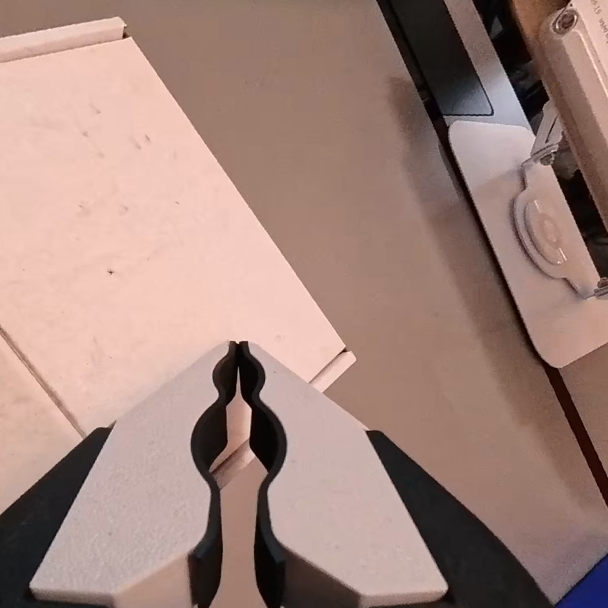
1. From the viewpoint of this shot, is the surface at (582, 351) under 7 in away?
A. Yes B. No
B
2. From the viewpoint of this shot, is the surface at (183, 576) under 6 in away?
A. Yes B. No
A
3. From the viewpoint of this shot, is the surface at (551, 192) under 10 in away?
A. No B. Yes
A
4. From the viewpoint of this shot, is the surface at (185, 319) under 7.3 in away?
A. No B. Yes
B
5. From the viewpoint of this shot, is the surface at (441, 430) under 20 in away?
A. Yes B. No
A
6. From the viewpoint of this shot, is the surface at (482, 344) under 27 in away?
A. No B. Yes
B
